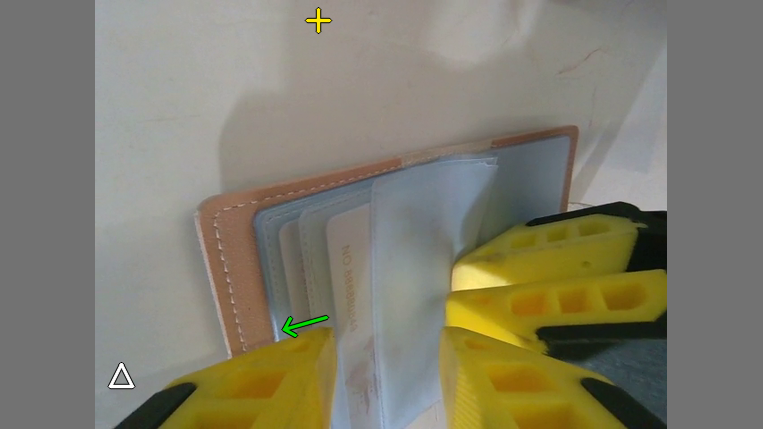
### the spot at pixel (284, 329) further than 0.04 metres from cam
Yes

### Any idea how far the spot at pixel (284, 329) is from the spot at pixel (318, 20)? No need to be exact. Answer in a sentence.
The actual distance between the spot at pixel (284, 329) and the spot at pixel (318, 20) is close to 0.08 metres.

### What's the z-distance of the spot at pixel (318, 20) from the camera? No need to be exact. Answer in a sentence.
Seen from the camera, the spot at pixel (318, 20) lies at a depth of 0.08 metres.

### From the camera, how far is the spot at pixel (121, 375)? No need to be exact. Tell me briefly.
The depth of the spot at pixel (121, 375) is 0.08 metres.

